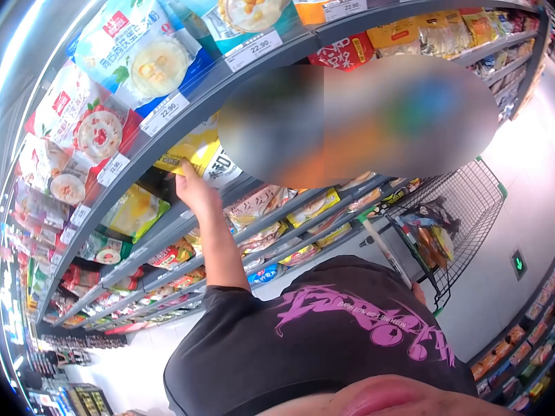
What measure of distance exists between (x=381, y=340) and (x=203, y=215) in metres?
0.400

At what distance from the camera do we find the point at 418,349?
203mm

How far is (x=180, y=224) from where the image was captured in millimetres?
609

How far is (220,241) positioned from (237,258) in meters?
0.064

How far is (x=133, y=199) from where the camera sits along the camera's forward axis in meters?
0.579

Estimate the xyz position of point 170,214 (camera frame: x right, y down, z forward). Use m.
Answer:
(-0.347, 0.025, 0.640)

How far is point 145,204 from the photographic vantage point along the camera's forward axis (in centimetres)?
61.2

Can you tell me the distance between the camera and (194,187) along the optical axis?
439 millimetres

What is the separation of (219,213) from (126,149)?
0.264 metres

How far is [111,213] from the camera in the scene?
0.571m

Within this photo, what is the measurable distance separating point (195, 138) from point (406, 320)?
0.535 meters

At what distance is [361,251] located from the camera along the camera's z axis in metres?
1.566

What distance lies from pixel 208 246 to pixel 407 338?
414 millimetres

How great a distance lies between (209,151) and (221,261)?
24.2 centimetres

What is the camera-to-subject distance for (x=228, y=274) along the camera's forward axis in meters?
0.454

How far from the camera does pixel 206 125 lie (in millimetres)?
423

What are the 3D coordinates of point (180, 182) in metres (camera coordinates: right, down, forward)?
(-0.221, -0.057, 0.451)

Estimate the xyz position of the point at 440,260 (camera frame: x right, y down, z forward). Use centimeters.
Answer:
(78.4, 26.5, 79.4)
